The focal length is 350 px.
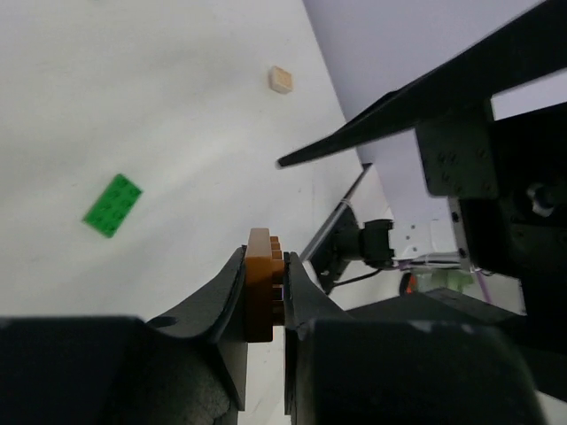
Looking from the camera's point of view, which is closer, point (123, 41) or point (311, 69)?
point (123, 41)

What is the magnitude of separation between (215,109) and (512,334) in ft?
1.480

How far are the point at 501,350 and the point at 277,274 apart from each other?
0.090 m

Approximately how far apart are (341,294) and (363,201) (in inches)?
9.24

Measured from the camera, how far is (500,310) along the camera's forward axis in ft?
0.513

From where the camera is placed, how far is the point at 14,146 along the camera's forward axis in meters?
0.302

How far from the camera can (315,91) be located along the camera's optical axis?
0.715 metres

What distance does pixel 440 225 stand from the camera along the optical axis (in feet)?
1.712

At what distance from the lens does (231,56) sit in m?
0.529

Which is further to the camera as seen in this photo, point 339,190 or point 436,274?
point 436,274

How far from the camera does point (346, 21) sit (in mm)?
722

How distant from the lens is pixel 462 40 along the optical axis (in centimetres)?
64.3

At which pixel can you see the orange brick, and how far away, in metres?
(259, 266), 0.119 metres

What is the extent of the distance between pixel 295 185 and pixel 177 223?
26.0 cm

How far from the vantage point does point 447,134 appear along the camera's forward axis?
0.529 feet

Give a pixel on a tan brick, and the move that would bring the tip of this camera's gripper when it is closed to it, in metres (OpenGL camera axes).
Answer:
[281,80], offset (0.004, 0.247, -0.441)

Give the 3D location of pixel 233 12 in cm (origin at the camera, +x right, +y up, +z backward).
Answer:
(-7.7, 31.9, -54.3)

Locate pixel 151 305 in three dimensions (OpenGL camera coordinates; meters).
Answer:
(-0.147, -0.102, -0.388)

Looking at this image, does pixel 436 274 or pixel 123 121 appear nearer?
pixel 123 121
